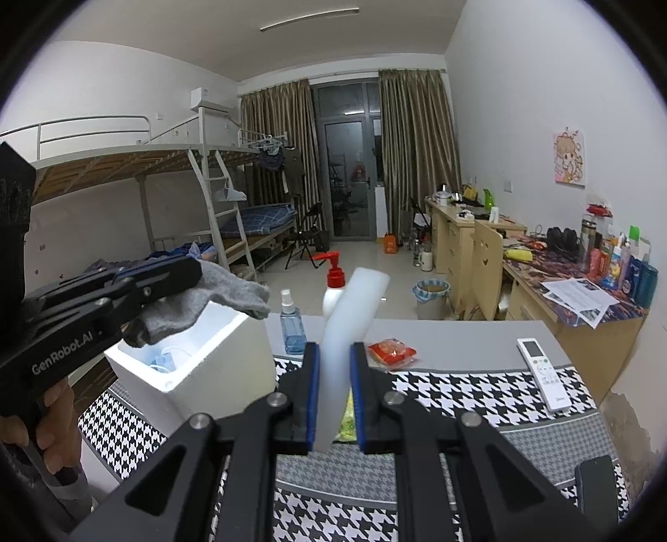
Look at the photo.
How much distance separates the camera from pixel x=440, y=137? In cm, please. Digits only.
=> 304.5
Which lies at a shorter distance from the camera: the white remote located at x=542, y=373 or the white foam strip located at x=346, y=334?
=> white foam strip
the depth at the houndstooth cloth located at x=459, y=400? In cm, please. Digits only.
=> 32.9
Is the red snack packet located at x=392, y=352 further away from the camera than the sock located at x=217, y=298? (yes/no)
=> yes
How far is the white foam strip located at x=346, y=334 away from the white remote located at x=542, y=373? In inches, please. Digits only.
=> 16.2
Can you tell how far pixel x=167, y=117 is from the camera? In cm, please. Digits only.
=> 210.4
